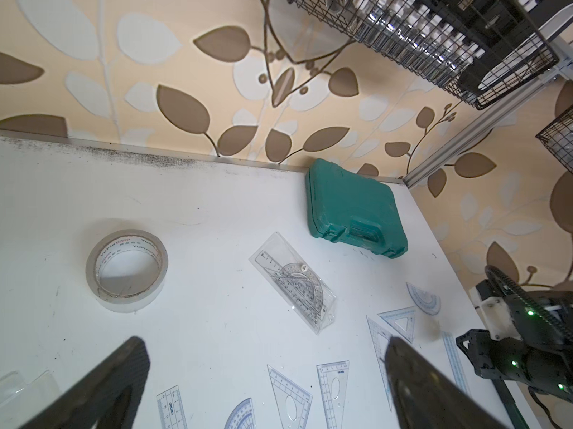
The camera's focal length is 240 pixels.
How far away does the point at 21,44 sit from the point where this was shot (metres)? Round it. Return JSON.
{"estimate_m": 0.29}

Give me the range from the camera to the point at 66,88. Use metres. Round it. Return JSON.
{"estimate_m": 0.35}

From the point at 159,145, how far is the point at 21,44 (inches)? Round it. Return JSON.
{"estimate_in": 9}

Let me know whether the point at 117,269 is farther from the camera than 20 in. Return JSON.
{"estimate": false}

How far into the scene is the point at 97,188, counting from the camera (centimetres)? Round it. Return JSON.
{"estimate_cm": 37}

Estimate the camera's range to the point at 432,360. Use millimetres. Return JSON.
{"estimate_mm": 517}

